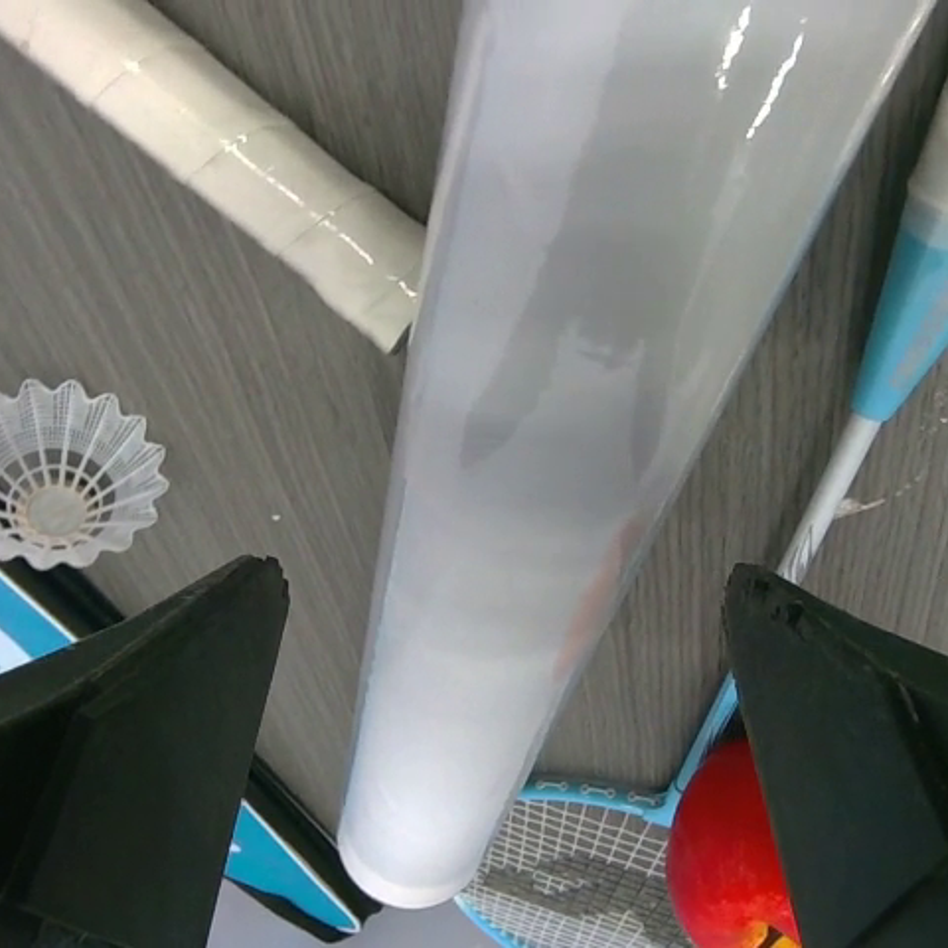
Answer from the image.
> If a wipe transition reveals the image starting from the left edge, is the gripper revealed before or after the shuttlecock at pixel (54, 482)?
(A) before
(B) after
B
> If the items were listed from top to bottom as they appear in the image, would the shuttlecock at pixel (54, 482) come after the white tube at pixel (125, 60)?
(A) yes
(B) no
A
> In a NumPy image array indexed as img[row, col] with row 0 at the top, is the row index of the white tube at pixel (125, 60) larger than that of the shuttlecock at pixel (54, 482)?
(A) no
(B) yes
A
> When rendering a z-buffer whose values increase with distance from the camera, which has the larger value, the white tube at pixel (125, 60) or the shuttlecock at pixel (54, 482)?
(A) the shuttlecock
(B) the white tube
A
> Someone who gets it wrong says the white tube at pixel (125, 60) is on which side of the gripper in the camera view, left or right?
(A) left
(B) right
B
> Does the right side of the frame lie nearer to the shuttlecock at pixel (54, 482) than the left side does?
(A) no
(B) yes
A
